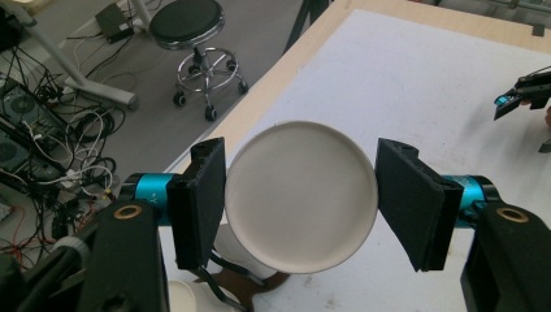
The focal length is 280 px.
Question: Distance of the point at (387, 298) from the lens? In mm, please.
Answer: 354 mm.

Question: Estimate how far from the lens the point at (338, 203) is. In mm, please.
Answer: 99 mm.

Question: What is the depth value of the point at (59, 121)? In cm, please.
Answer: 140.9 cm.

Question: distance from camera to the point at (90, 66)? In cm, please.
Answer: 177.6 cm.

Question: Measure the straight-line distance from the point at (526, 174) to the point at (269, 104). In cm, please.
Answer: 43.7 cm.

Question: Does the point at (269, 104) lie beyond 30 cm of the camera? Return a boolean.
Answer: True

